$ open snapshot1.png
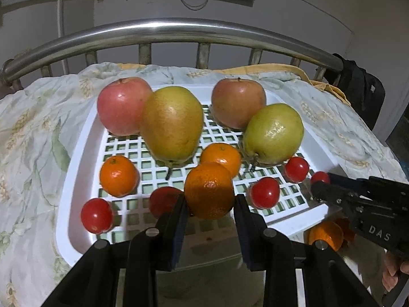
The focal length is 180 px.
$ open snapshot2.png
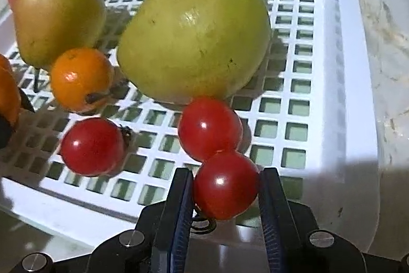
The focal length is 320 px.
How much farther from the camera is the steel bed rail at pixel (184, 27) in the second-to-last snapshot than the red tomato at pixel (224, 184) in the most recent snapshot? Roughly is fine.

19 cm

